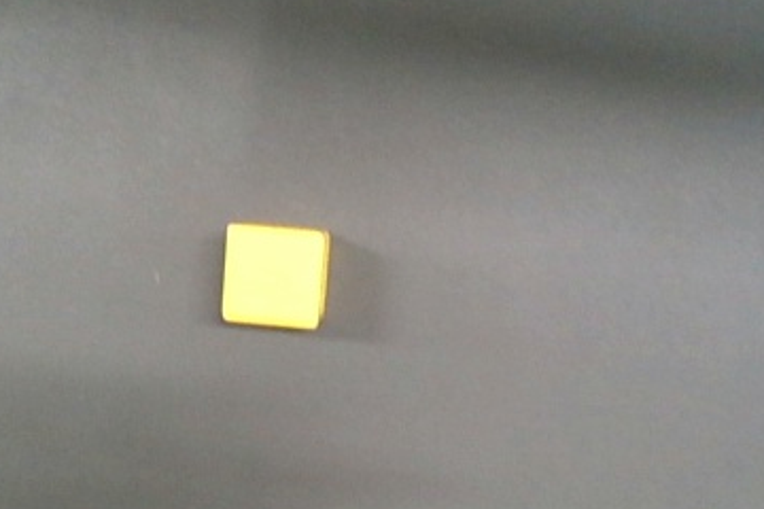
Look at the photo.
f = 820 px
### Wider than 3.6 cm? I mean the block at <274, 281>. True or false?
True.

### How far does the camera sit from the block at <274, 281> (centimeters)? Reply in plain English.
The block at <274, 281> sits about 42.8 cm away.

